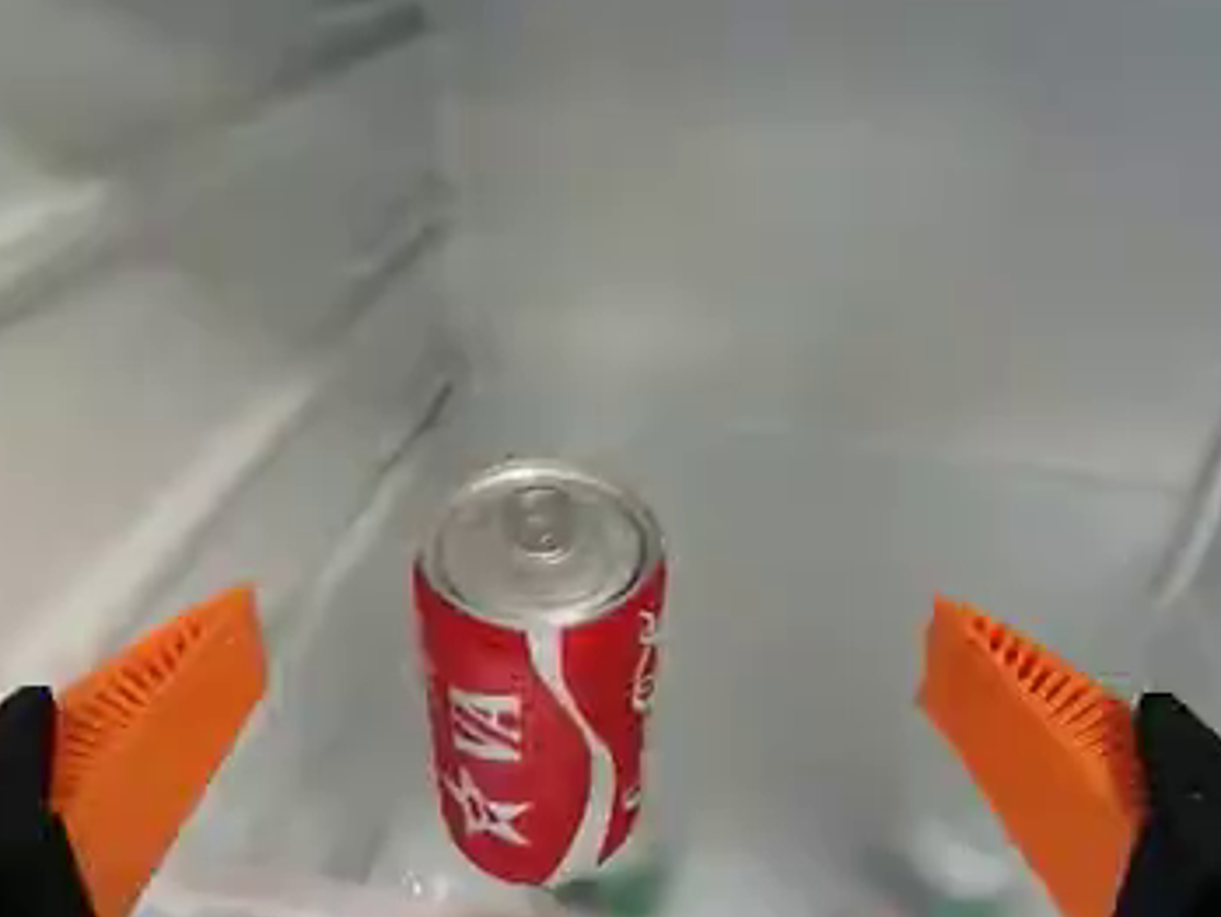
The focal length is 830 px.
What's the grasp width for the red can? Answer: 0.051 meters
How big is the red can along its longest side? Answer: 0.108 meters
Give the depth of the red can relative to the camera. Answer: 0.184 meters
